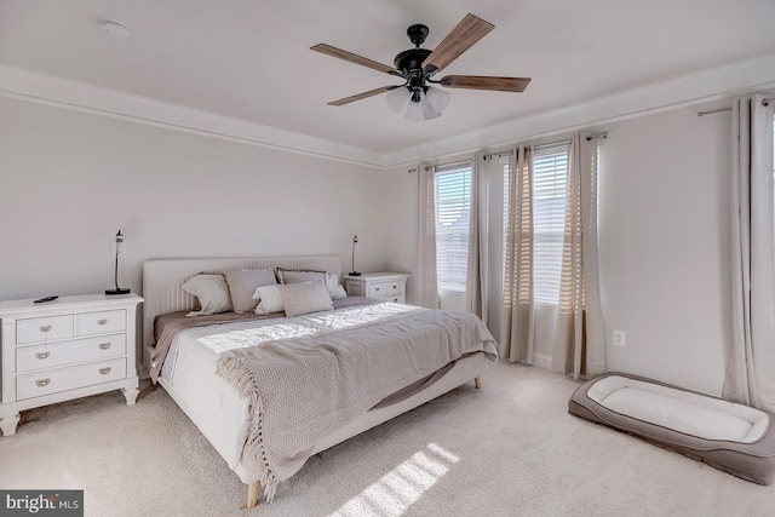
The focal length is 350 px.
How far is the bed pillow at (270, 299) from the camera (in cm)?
311.9
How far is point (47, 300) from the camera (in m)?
2.490
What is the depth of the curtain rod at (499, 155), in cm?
386.5
